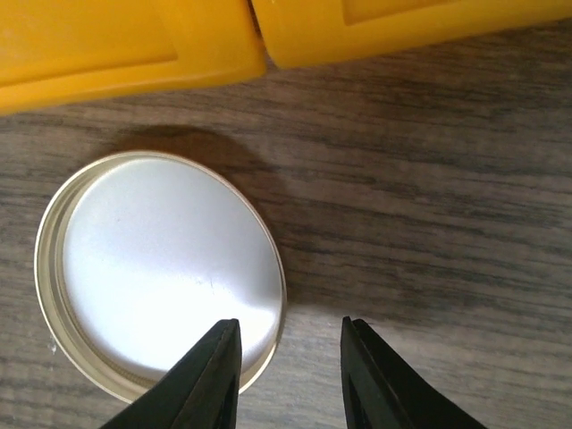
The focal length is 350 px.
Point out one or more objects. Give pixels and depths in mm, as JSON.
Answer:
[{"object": "round lid", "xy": [162, 269], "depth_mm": 117}]

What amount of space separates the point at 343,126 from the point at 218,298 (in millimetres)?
67

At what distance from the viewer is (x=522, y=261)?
99 millimetres

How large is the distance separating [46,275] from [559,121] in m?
0.165

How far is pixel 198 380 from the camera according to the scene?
0.062m

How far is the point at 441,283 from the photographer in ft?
0.340

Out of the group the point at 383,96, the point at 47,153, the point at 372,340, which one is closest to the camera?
the point at 372,340

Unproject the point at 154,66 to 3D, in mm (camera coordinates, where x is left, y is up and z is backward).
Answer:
(27, 31, -72)

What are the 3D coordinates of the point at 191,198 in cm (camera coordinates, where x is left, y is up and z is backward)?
(2.9, 0.5, -11.1)

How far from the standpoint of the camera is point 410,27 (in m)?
0.063

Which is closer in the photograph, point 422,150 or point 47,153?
point 422,150

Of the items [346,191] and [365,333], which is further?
[346,191]

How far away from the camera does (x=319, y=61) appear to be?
0.228ft

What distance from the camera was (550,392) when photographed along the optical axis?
0.104 m

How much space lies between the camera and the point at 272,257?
110 mm

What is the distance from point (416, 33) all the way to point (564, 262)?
0.079 m

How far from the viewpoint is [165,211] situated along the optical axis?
4.46 inches

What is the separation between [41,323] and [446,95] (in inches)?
6.35
